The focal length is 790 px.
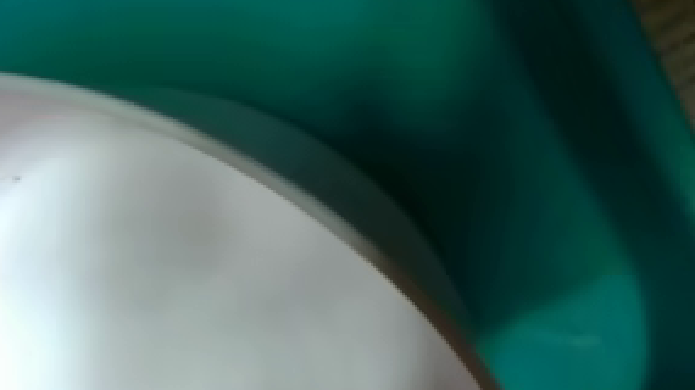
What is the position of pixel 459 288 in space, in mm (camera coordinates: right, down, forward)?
(17, 14, 118)

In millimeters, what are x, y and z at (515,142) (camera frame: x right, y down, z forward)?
(23, -7, 109)

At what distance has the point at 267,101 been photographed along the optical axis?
0.376ft

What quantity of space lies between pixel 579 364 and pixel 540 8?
0.175 feet

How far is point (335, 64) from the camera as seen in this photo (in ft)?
0.360

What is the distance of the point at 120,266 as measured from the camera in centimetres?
12.2

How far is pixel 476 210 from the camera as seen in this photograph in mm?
114

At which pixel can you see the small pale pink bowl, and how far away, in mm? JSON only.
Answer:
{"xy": [76, 344], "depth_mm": 128}

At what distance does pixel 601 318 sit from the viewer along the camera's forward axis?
0.115m

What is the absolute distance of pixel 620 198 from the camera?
10.8 cm

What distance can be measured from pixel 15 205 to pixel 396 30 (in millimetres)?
63

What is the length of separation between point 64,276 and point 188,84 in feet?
0.121

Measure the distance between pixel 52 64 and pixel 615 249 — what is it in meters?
0.086

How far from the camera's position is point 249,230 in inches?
4.58

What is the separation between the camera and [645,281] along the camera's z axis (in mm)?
111
